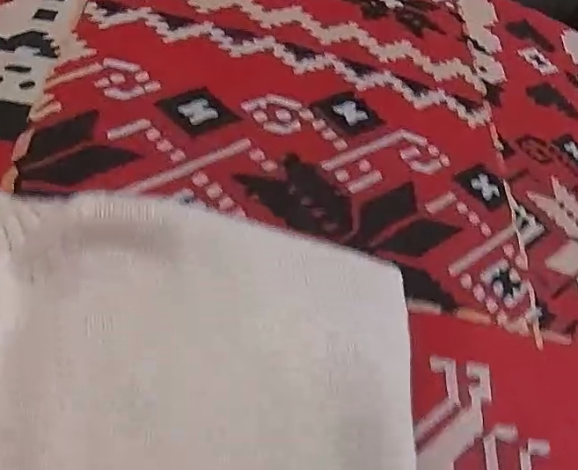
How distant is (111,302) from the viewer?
0.534ft

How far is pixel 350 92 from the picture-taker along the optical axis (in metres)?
0.323

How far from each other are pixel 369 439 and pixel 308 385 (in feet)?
0.073

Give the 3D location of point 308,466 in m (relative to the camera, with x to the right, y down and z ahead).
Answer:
(0.004, 0.058, 0.158)

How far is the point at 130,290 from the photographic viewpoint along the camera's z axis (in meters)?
0.166

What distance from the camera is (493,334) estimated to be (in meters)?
0.260

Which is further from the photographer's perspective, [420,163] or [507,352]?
[420,163]

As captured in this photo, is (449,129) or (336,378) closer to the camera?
(336,378)

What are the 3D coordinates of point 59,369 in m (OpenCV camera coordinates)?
(-0.056, 0.030, 0.149)

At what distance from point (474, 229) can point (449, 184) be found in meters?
0.026

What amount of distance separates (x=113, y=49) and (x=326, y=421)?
0.666ft

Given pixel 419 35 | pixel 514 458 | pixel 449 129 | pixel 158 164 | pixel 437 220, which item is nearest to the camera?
pixel 514 458

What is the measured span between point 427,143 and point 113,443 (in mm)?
226

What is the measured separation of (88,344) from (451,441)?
138mm

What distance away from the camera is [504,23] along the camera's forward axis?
43.6 cm

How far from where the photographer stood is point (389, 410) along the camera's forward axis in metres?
0.177

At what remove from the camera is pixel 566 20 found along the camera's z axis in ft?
4.991

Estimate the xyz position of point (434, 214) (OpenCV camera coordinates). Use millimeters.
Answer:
(64, -10, 291)

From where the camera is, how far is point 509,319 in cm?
26.8

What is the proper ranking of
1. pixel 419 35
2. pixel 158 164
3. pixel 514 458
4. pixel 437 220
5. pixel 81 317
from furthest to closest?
pixel 419 35 → pixel 437 220 → pixel 158 164 → pixel 514 458 → pixel 81 317

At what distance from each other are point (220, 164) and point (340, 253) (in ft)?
0.278

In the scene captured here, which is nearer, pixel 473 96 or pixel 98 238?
pixel 98 238

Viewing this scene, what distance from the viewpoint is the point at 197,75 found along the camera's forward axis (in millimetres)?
294
